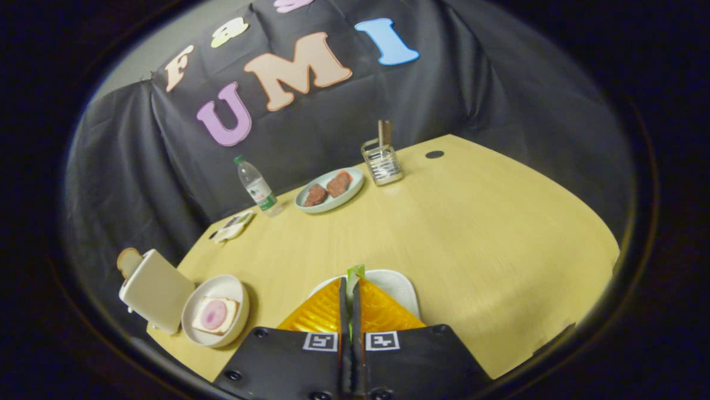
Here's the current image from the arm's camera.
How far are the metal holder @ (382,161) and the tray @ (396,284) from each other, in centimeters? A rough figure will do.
Somewhere around 35 cm.

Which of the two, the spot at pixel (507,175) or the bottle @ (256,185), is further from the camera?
It's the bottle @ (256,185).

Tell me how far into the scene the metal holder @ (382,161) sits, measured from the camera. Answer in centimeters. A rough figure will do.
Close to 48 cm.

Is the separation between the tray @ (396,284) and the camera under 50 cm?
yes

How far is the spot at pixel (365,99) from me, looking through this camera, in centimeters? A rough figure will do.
68 cm, roughly.

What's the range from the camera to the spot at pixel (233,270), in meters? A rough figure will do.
Maybe 0.39 m.

